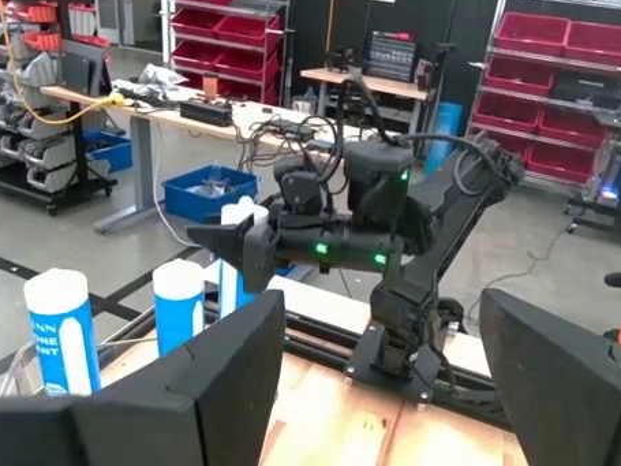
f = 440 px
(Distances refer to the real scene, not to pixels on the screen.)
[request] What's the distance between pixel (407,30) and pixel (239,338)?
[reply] roughly 4.76 m
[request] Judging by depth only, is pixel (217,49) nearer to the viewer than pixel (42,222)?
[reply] no
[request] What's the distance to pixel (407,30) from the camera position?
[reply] roughly 4.28 m
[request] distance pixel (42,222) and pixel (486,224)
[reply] roughly 3.11 m
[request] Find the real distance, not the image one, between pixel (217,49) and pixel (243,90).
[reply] roughly 0.55 m
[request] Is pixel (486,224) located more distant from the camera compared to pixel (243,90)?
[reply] no
